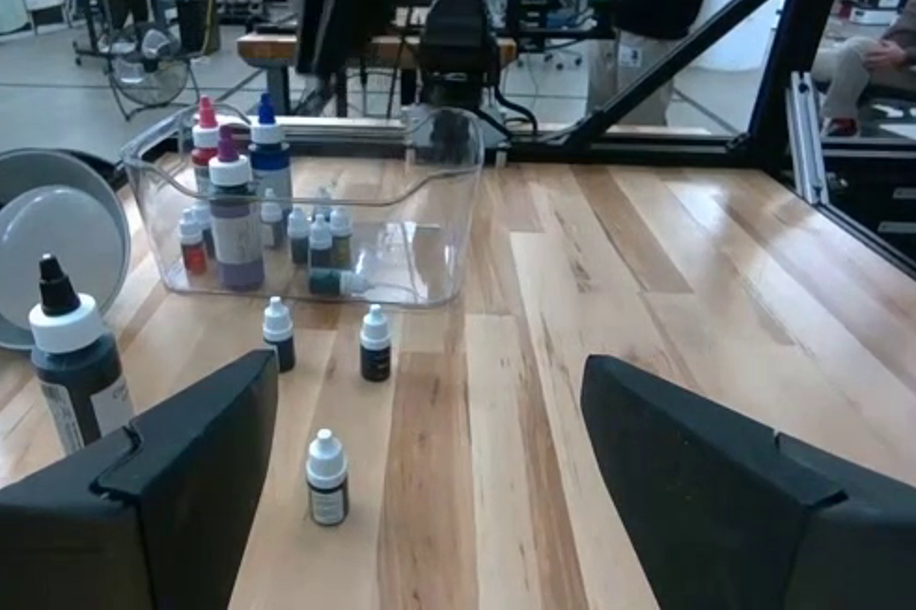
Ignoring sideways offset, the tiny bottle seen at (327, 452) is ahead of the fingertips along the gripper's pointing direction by 125 mm.
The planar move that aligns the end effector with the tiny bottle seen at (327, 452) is 37 mm left and 105 mm down.
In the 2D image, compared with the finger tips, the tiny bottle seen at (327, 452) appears lower.
